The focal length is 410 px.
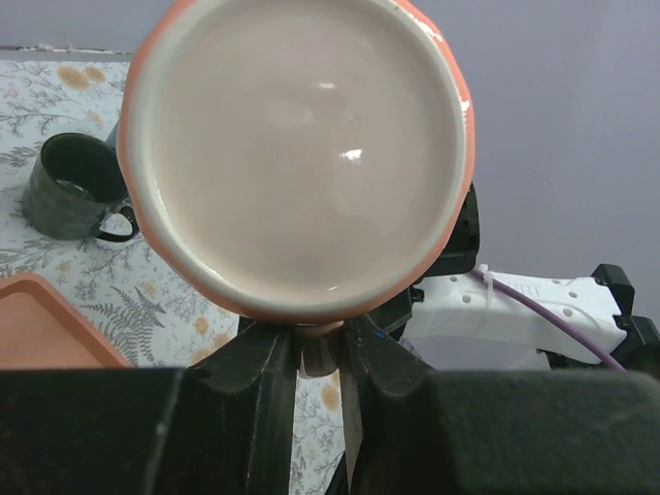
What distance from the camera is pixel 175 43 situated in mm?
79

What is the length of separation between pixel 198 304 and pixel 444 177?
499 millimetres

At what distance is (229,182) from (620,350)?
0.381 metres

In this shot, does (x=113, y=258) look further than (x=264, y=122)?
Yes

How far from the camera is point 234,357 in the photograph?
84 millimetres

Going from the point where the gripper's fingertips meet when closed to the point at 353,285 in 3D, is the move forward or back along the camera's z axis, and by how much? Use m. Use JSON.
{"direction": "back", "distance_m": 0.059}

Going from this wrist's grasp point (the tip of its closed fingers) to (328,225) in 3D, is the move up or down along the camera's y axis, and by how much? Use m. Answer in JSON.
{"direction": "up", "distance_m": 0.023}

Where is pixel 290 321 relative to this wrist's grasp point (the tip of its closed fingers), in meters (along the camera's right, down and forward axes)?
(-0.006, -0.001, -0.054)

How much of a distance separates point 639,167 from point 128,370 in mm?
728

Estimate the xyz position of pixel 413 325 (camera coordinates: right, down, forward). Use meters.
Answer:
(0.078, 0.063, 0.345)

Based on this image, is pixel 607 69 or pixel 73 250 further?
pixel 607 69

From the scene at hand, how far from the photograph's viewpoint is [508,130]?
0.631 m

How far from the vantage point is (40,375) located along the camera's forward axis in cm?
3.4

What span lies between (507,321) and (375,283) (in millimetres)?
295

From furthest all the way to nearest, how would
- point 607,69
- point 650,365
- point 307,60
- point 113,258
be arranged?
point 607,69 > point 113,258 > point 650,365 > point 307,60

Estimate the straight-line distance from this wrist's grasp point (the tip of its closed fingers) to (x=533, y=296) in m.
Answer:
0.265

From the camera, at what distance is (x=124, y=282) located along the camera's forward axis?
1.576 ft

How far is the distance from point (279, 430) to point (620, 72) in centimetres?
68.7

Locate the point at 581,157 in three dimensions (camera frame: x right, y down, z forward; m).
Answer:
(0.389, -0.141, 0.600)

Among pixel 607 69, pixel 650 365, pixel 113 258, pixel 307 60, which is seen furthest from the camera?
pixel 607 69

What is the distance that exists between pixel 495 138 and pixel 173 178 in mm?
661

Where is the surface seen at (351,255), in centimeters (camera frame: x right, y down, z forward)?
(0.6, 0.1, 8.8)

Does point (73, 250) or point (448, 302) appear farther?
point (73, 250)

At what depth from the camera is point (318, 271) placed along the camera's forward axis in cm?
8.9

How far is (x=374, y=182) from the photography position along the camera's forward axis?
0.086m

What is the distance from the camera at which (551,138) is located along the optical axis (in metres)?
0.609

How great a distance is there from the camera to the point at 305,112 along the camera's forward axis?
3.17 inches
